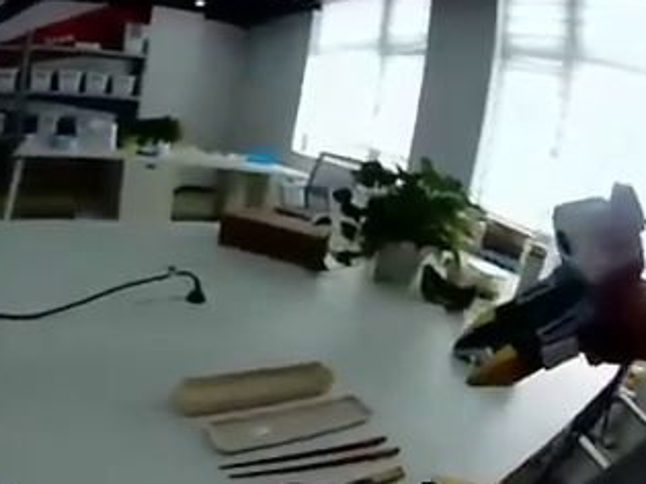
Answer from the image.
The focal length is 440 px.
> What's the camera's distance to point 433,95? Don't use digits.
Three hundred forty-three centimetres
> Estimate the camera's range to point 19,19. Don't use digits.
Four hundred forty-eight centimetres
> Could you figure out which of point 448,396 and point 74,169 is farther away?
Point 74,169
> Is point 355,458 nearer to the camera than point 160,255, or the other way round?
Point 355,458
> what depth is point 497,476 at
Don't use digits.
Fifty-one centimetres
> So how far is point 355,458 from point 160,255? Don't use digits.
Seventy-five centimetres
